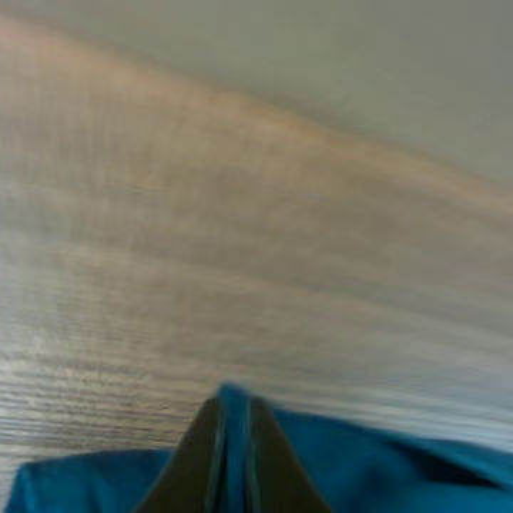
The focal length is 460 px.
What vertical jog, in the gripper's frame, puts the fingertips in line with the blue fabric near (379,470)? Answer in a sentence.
The TCP, moving up or down in gripper coordinates to center on the blue fabric near (379,470), needs to go 85 mm down.
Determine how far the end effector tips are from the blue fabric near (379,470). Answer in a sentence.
The blue fabric lies roughly 117 mm from the fingertips.
